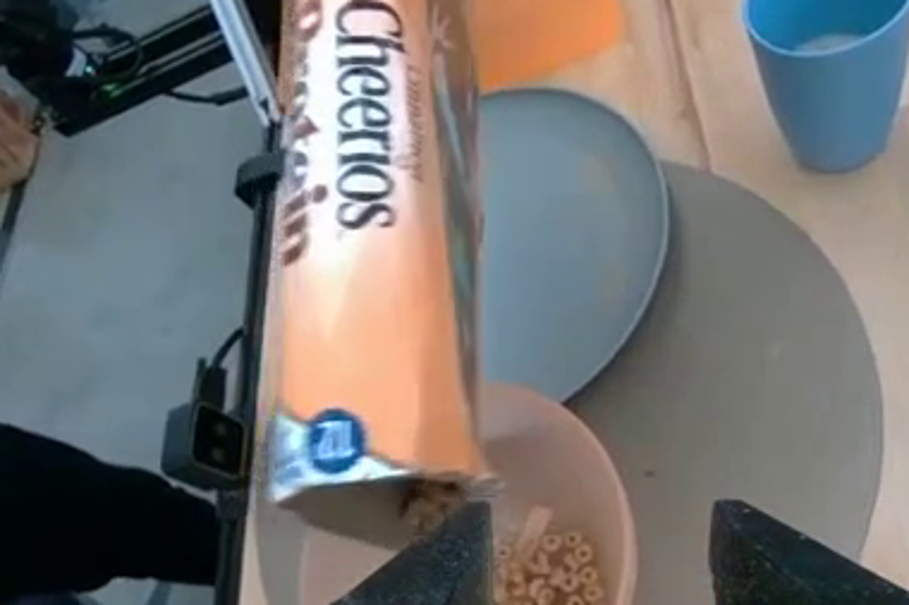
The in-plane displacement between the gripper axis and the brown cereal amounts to 0.8 centimetres to the left and 17.3 centimetres down.
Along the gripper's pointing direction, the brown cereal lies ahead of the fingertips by 23.2 centimetres.
